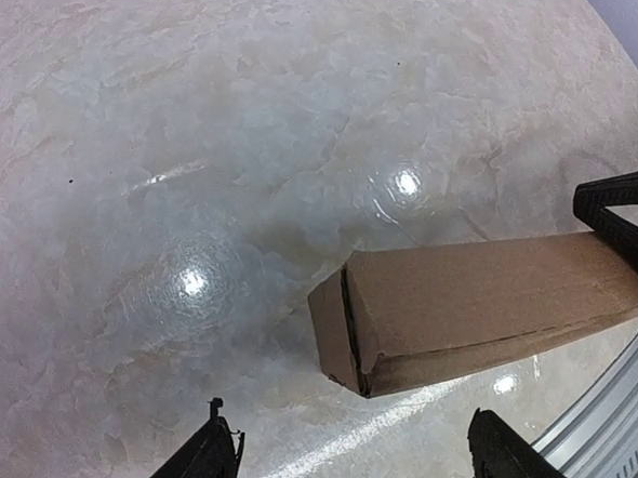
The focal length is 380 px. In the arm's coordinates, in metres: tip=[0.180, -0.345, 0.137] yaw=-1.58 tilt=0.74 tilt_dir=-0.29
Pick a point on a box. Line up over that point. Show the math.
Box: pixel (407, 319)
Spot straight below the gripper: (298, 383)
Error right in the image ≈ 0.024 m
Error up in the image ≈ 0.032 m
Image right, in the arm's axes = (cos(yaw), sin(yaw)) = (cos(-1.58), sin(-1.58)) = (-0.009, -1.000)
Image up, in the arm's axes = (-sin(yaw), cos(yaw)) = (1.000, -0.009)
Move = error right × image right + error up × image up = 0.024 × (-0.009, -1.000) + 0.032 × (1.000, -0.009) = (0.032, -0.024) m
New position = tip + move = (0.180, -0.345) + (0.032, -0.024) = (0.212, -0.369) m
Distance to move = √(0.032² + (-0.024)²) = 0.040 m
Lined up before the move (within 0.02 m)? 0.040 ≥ 0.02, so no
